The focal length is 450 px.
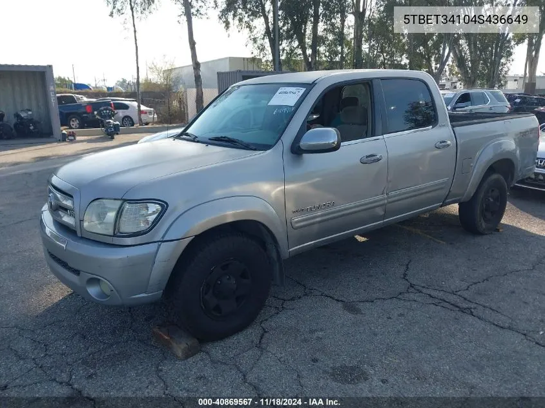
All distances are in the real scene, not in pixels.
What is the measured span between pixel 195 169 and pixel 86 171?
0.83m

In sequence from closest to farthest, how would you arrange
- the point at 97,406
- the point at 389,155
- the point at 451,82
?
1. the point at 97,406
2. the point at 389,155
3. the point at 451,82

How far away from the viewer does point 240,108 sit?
4.23 meters

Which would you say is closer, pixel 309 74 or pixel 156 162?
pixel 156 162

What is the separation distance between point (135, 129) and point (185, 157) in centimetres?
1817

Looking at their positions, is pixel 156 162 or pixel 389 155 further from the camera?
pixel 389 155

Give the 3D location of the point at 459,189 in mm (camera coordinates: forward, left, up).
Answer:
(5013, -2062, 157)

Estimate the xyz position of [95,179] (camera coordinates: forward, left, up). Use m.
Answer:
(3.08, 1.20, 0.17)

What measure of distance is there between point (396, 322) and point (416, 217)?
126 inches

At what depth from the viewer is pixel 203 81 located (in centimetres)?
5024

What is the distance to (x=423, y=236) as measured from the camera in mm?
5626

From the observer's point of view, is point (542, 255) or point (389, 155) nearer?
point (389, 155)

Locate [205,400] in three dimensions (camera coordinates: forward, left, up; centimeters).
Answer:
(272, 40, -118)

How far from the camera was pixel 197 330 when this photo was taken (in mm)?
3168

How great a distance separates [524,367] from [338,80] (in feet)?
8.62

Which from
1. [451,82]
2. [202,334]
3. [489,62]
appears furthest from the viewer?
[451,82]

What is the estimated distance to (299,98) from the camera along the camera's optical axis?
3.78 metres

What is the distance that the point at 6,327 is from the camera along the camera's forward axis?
357cm

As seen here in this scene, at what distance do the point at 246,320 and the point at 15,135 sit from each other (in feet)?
54.7

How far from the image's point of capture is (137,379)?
2923mm

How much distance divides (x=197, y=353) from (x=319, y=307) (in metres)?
1.16

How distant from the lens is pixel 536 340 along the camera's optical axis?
3351mm

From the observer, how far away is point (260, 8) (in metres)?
22.5
